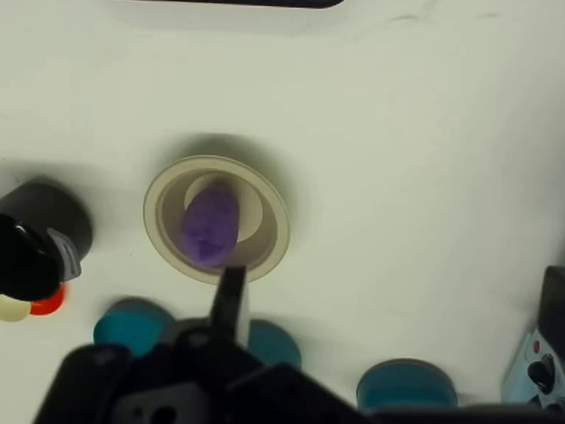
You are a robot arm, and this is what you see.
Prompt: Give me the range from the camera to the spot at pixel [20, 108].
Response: About 56.3 centimetres

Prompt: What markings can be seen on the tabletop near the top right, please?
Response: faint grey smudges

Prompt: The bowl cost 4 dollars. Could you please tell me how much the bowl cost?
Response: The bowl cost 4 dollars.

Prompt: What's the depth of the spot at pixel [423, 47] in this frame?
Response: About 47.6 centimetres

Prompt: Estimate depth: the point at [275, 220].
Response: About 55.9 centimetres

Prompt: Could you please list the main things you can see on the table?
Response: bowl, purple object, black item, teal round objects

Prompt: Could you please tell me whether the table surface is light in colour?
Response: Yes, the table surface is light in colour.

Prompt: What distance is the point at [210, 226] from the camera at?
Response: About 52.5 centimetres

